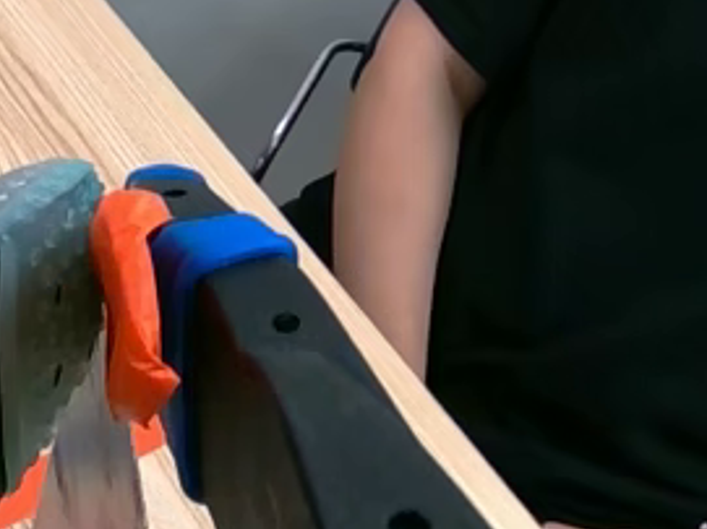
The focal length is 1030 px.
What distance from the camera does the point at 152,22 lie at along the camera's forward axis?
0.951m

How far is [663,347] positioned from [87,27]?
407 millimetres

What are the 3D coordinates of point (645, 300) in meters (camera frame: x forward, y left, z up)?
(0.667, -0.178, -0.021)

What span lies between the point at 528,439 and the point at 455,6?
0.972ft

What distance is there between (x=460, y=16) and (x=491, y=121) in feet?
0.245

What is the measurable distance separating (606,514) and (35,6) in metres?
0.504

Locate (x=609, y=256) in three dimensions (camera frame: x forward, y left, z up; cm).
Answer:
(66.7, -15.7, 0.6)

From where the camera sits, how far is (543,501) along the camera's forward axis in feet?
2.408

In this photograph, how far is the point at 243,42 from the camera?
974 millimetres

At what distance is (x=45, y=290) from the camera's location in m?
0.110

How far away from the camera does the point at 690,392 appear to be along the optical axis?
68.4 centimetres

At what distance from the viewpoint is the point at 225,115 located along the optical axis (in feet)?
3.427

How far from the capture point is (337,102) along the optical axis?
0.928 meters

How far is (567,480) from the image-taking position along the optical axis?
71.9 centimetres

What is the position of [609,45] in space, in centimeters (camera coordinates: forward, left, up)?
(64.6, -15.5, 13.6)

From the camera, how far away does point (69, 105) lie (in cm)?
54.1
